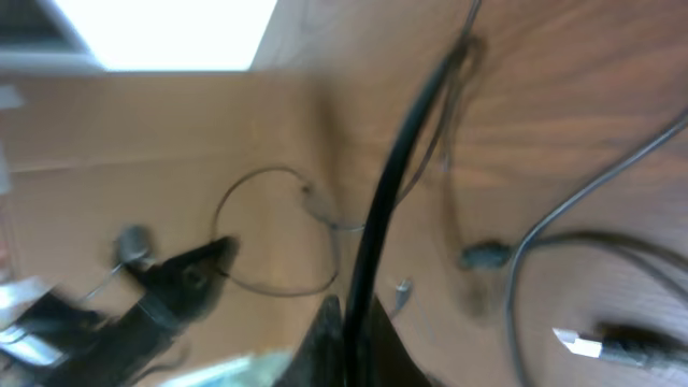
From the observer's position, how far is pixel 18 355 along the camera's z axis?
320mm

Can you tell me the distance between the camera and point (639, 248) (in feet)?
0.496

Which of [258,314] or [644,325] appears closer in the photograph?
[644,325]

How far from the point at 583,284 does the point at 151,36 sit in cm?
86.7

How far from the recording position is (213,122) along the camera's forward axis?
0.941m

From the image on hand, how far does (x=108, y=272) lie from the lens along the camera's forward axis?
86.9cm

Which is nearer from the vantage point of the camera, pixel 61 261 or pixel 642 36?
pixel 642 36

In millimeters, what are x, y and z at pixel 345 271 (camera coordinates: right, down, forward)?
(7, 110, 483)

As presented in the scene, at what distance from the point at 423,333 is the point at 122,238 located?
13.28 inches

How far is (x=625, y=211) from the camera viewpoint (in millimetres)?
154

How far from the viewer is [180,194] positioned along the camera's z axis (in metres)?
0.918

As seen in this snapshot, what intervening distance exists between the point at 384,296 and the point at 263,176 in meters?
0.608

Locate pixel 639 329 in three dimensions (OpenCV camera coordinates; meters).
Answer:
(0.135, 0.062, 0.156)

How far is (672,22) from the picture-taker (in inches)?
5.15

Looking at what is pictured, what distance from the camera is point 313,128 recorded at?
1.696 ft

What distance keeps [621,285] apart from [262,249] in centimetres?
92.7

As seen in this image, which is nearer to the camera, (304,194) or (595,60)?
(595,60)

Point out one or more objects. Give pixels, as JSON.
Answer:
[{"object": "black cables", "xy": [403, 140]}]
